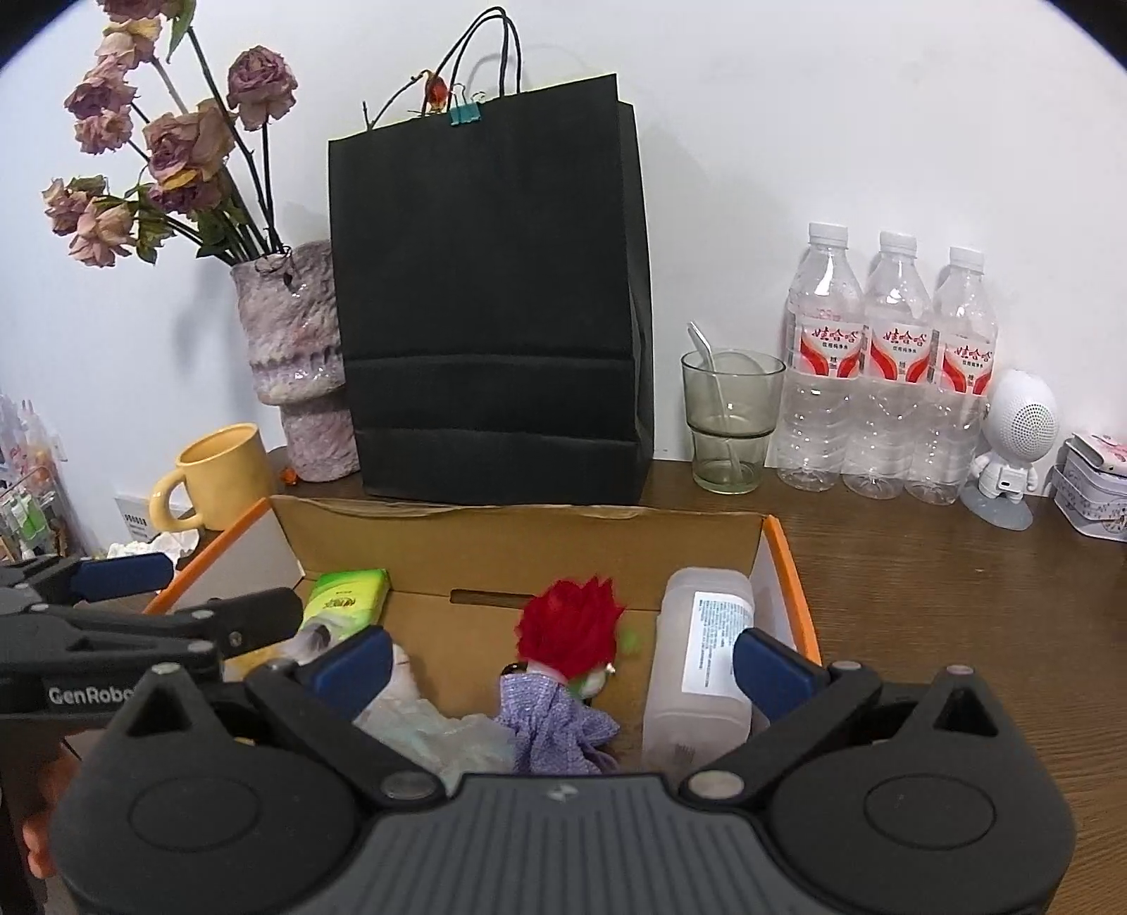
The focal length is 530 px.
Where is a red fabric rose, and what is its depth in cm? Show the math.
Pixel: (565, 630)
Edge pixels: (521, 617), (615, 635)
Apparent span = √((615 - 521)² + (635 - 617)²) = 96 px
Actual span ≈ 4.7 cm
Distance from the camera = focal length · actual span / apparent span = 530 · 4.7 / 96 = 25.9 cm
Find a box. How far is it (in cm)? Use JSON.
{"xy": [463, 570], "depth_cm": 32.0}
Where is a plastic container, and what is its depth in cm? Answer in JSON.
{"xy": [823, 300], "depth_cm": 34.4}
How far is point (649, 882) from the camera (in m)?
0.041
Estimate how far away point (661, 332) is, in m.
0.441
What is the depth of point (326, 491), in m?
0.485
